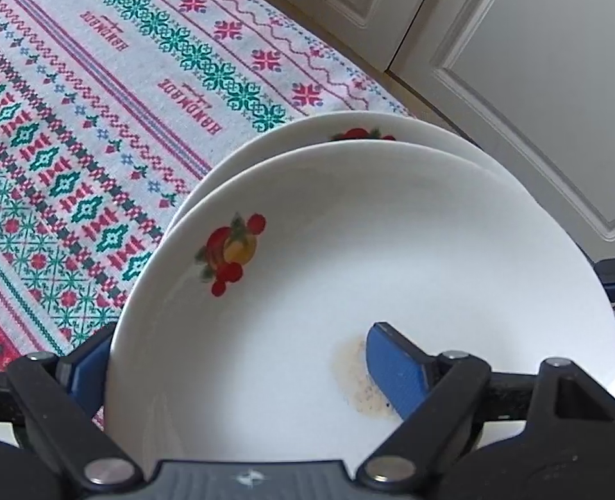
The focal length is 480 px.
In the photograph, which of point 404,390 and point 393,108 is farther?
point 393,108

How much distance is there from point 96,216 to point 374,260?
0.384 feet

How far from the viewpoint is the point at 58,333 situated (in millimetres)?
171

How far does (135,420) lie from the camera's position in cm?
12.2

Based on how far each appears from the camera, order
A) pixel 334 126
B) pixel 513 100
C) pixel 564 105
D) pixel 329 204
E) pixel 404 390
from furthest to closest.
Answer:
pixel 513 100 → pixel 564 105 → pixel 334 126 → pixel 329 204 → pixel 404 390

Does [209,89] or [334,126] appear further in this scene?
[209,89]

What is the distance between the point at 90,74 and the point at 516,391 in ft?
0.745

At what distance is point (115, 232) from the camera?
190 mm

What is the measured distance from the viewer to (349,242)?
163 millimetres

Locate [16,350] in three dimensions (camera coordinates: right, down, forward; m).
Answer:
(-0.116, 0.043, 0.164)

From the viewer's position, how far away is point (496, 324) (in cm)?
17.0

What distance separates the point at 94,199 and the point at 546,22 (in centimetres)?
65.4

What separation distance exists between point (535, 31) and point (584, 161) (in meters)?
0.236

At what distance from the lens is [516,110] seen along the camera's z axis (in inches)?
28.50

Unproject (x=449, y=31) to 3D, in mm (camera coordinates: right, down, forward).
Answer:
(240, -349, 699)

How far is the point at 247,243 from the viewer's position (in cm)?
15.1

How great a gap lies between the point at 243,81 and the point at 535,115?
0.643 m

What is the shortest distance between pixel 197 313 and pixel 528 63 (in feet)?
2.285

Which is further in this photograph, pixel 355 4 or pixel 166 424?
pixel 355 4

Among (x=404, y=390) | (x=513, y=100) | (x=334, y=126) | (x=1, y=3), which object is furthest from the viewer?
(x=513, y=100)

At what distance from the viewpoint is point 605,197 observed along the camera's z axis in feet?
2.323

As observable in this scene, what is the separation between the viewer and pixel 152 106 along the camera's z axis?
212 mm

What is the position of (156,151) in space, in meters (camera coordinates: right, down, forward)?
(-0.068, -0.044, 0.206)
